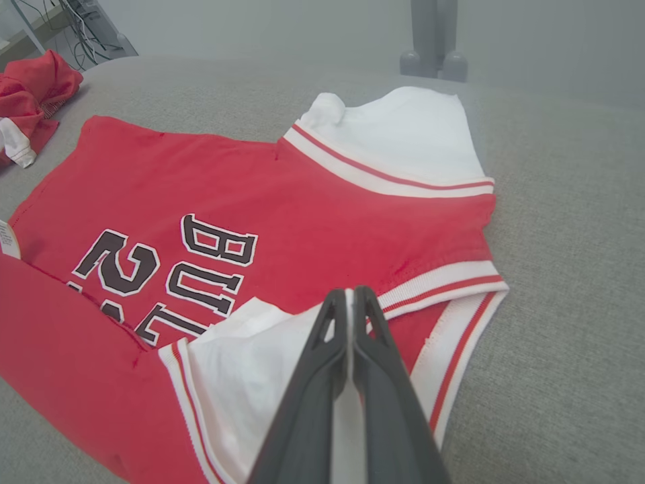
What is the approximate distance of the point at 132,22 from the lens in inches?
37.51

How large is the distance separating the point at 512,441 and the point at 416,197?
13.5 centimetres

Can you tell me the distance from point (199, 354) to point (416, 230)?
13.3cm

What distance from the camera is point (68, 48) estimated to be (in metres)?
1.709

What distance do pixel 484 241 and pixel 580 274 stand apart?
5.4 centimetres

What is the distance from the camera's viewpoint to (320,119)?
0.256 meters

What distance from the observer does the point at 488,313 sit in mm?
156

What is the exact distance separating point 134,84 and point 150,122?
0.434 feet

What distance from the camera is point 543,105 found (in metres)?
0.254

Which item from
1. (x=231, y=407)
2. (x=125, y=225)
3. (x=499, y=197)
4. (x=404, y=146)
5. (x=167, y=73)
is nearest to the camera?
(x=231, y=407)

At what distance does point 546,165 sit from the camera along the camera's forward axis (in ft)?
0.685

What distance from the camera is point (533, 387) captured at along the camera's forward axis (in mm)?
135

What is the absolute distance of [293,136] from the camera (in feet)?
0.815

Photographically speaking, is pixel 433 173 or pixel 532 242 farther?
pixel 433 173

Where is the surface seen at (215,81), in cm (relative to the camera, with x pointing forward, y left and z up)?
(39.6, 12.0, 18.0)

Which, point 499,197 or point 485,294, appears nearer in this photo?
point 485,294

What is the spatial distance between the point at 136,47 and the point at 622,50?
1.177 meters

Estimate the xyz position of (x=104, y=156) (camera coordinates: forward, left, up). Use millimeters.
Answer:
(330, 205, 80)

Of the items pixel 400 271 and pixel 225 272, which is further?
pixel 225 272

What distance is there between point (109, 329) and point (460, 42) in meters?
0.583

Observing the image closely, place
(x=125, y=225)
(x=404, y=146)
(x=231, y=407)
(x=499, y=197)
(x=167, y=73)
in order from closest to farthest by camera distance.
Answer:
(x=231, y=407) < (x=499, y=197) < (x=404, y=146) < (x=125, y=225) < (x=167, y=73)

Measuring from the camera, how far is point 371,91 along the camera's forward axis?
31.2 centimetres

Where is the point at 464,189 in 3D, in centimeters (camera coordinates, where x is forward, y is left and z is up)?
(19.4, -8.5, 3.1)
